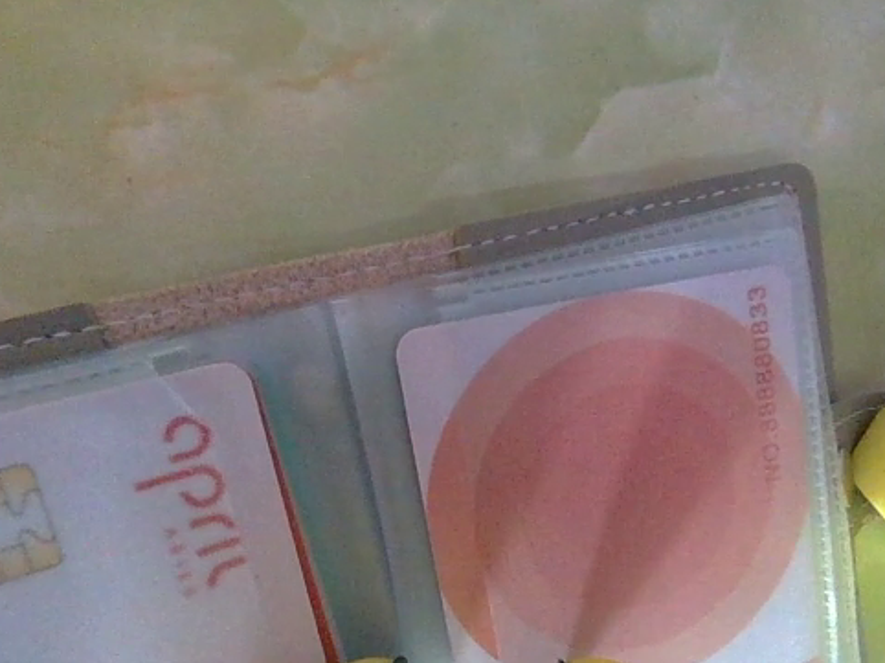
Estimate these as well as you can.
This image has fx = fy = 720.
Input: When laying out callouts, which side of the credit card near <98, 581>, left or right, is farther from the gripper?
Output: left
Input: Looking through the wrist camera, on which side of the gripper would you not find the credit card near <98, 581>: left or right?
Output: right
